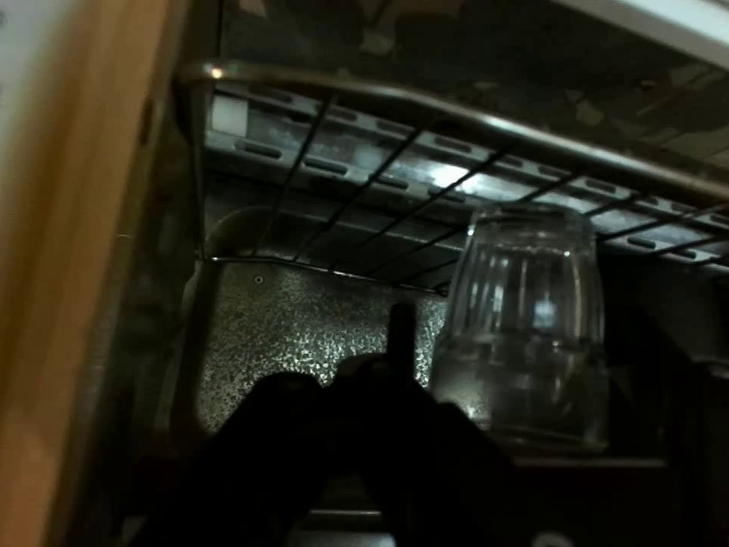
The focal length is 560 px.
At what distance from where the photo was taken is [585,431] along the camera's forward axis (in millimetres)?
147

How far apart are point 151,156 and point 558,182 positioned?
0.159 meters

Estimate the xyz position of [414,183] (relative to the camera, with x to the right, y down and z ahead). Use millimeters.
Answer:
(19, -33, 204)

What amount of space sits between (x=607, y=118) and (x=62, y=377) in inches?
6.74

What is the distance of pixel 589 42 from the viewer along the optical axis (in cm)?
14.4

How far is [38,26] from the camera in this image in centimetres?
7.1

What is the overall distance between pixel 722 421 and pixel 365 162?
136mm

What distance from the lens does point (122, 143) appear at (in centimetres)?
7.9

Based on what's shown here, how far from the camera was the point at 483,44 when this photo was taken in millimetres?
152

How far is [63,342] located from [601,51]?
0.469 ft

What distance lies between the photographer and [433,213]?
0.225 metres

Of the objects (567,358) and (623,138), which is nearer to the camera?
(567,358)

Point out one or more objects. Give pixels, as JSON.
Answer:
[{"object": "wire rack", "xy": [541, 144]}, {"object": "transparent glass", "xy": [527, 297]}]

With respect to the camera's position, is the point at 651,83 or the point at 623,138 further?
the point at 623,138

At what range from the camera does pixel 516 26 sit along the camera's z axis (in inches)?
5.62

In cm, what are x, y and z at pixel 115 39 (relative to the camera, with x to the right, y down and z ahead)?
(-3.3, -3.1, 7.8)

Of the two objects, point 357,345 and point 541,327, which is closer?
point 541,327

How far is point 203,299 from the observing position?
0.970 feet
